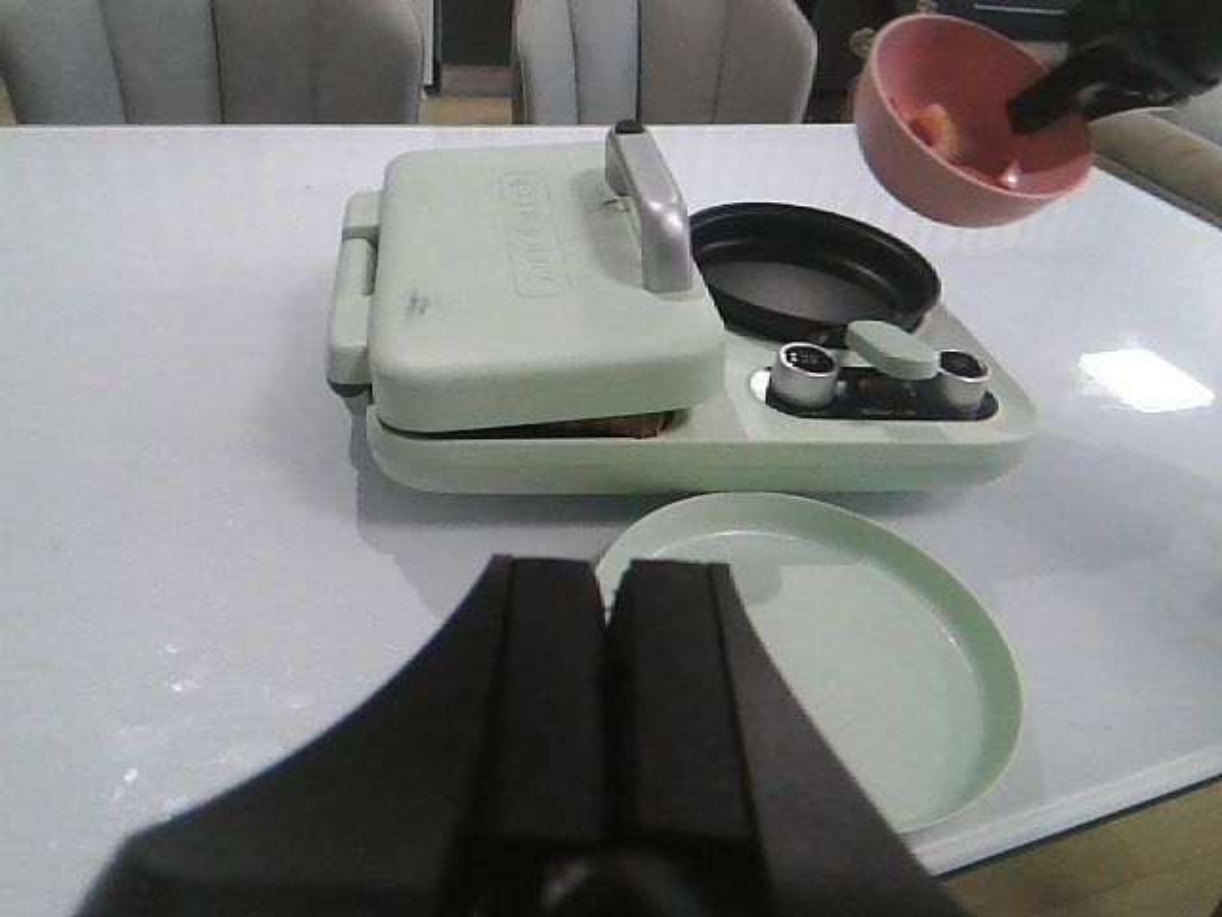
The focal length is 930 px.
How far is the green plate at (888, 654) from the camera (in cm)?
38.6
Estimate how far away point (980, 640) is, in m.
0.41
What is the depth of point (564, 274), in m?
0.46
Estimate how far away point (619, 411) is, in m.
0.41
